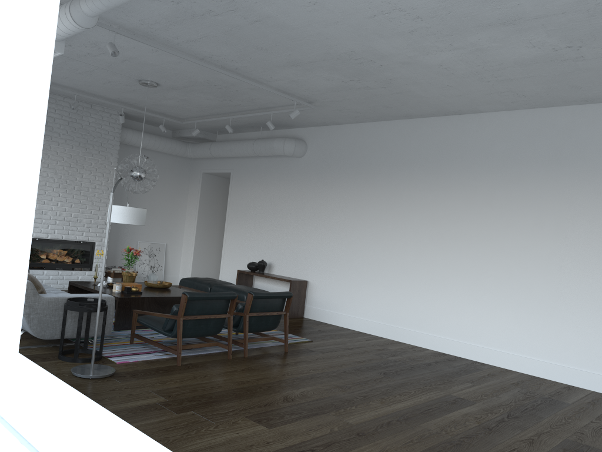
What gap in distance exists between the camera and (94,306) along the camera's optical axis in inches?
187

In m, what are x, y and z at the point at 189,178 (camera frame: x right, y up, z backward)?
(-2.40, 1.03, -11.25)

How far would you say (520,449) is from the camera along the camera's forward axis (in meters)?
3.74

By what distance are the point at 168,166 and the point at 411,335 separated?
622 centimetres

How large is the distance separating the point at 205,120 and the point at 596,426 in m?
7.14

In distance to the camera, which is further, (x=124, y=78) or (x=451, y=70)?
(x=124, y=78)

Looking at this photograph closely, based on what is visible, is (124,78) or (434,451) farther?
(124,78)

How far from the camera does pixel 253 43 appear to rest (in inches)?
207

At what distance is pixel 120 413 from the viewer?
360 centimetres

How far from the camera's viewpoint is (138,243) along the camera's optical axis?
10422 millimetres

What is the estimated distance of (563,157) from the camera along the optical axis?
617 cm

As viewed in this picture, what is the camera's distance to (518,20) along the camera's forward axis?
412cm

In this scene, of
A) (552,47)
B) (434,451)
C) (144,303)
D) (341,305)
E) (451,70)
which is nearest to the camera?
(434,451)

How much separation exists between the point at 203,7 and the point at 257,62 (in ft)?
4.49

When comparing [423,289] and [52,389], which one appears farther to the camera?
[423,289]

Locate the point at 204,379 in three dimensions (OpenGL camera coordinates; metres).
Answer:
(-0.85, -1.35, -4.60)

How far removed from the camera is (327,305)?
8.39 metres

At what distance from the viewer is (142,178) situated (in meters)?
6.97

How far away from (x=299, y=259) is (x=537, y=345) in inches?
158

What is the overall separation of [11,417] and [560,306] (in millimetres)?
5826

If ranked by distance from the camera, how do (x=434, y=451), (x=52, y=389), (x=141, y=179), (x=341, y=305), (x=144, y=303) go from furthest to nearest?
(x=341, y=305), (x=141, y=179), (x=144, y=303), (x=434, y=451), (x=52, y=389)

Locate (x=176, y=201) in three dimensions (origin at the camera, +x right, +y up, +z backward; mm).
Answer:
(-2634, 517, -11045)

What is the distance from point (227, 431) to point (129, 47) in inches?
170
